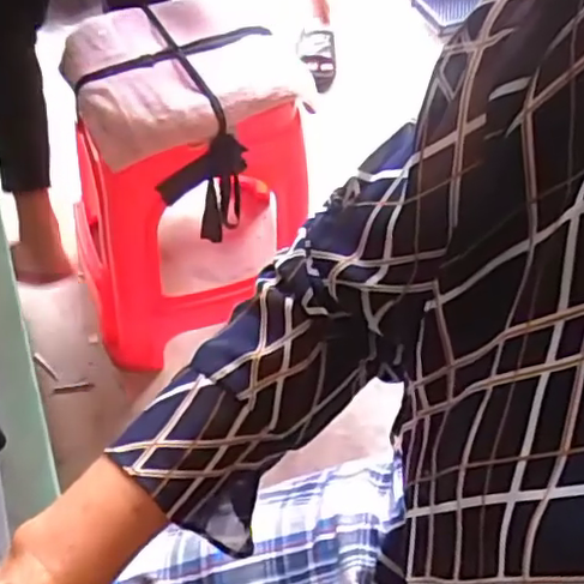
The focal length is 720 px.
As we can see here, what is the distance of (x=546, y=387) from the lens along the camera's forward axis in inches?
11.13

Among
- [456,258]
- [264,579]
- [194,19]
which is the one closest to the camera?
[456,258]

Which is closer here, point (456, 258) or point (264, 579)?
point (456, 258)

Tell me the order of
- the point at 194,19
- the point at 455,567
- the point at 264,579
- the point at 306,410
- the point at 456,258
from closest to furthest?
the point at 456,258
the point at 455,567
the point at 306,410
the point at 264,579
the point at 194,19

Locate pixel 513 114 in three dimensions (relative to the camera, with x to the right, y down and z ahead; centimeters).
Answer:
(8.2, -6.6, 26.9)

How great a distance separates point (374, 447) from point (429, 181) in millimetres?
541

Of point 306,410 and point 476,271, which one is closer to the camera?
point 476,271

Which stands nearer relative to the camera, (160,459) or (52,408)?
(160,459)

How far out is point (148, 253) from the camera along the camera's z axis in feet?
3.621

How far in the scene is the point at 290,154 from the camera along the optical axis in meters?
1.082

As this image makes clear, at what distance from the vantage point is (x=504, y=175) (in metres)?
0.281

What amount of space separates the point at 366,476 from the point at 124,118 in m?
0.602

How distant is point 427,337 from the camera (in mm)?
354

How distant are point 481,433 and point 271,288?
13.7 centimetres

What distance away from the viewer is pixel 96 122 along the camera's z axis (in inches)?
37.63

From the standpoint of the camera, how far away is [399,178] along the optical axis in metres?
0.339

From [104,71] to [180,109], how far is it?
148 millimetres

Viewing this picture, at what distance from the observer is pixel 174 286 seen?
1348mm

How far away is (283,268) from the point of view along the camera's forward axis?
40.1 centimetres

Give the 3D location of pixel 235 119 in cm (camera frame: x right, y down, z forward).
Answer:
(-7.7, -23.5, 96.7)

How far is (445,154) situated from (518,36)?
0.055 meters

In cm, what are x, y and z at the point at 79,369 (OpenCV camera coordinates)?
(-37.1, 13.6, 124.8)

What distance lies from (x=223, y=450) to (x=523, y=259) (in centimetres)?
17.7
